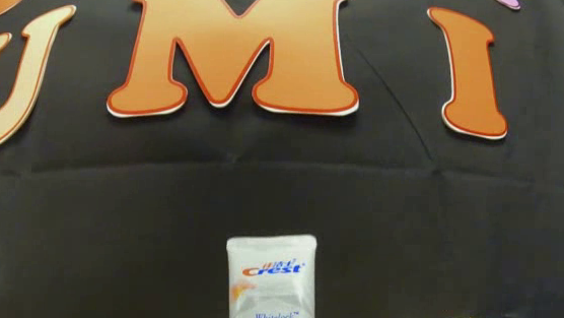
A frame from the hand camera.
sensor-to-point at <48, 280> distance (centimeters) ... 39.5
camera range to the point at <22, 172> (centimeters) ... 42.3
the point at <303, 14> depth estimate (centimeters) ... 50.6
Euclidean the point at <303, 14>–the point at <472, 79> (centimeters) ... 33.3
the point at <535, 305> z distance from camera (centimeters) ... 50.7
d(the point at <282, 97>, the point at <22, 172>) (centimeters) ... 44.5
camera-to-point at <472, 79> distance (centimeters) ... 54.1
